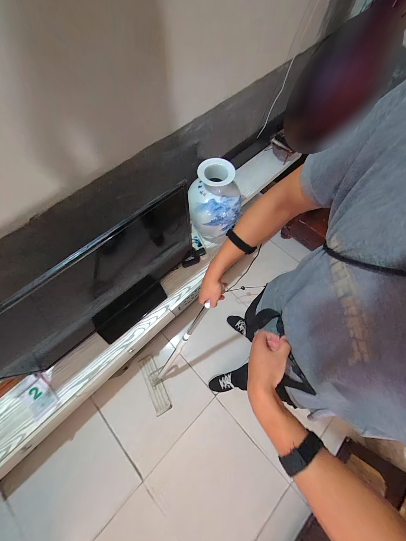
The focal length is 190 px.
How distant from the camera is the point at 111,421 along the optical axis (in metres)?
1.230

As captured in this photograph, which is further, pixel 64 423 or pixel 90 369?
pixel 64 423

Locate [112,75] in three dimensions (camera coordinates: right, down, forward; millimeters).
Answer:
(-360, -775, 744)

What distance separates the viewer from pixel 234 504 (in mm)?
1102

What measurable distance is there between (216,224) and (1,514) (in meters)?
1.987

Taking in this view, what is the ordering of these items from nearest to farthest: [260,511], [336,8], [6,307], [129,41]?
[6,307] < [129,41] < [336,8] < [260,511]

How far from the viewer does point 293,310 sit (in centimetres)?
37.1

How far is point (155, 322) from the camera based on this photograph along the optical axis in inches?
40.34

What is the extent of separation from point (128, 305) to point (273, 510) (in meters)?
1.440

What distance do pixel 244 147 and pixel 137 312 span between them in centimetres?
121.0

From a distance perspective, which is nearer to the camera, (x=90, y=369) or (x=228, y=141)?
(x=90, y=369)

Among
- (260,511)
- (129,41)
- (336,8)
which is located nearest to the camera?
(129,41)

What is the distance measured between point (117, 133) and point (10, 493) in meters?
2.153

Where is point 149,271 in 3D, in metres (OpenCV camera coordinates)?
(-0.323, 0.009, 1.136)

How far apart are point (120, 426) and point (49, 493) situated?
541 mm

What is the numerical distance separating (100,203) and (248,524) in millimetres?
1869

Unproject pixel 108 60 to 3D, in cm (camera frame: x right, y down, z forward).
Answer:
(-34.8, -77.4, 69.2)

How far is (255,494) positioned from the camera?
110.6 centimetres

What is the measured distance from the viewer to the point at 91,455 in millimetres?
1270

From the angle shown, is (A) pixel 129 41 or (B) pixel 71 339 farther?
(B) pixel 71 339

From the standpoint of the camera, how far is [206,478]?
1.147m

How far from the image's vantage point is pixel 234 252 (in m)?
0.498

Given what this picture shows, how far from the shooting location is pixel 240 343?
133.3 cm
